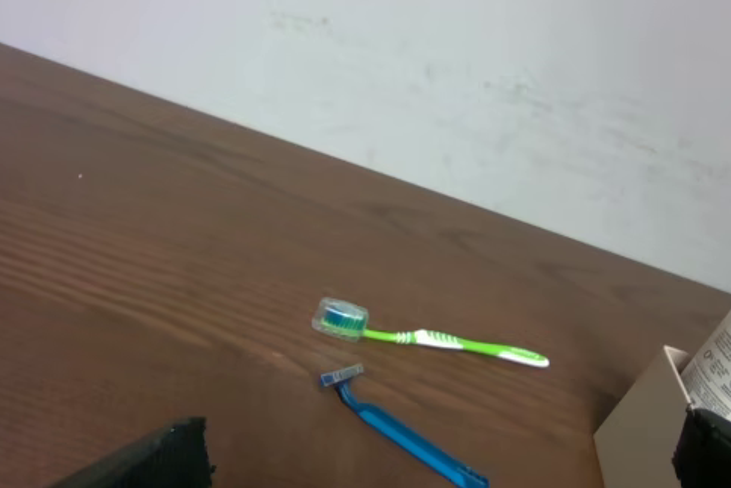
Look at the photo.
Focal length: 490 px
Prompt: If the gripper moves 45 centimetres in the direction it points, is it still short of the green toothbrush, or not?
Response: Nope.

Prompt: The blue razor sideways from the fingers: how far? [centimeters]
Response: right 1.2

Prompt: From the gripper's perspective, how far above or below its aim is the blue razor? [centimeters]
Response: down 15.6

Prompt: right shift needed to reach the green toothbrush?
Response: Nope.

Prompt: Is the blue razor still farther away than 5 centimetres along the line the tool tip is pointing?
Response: Yep.

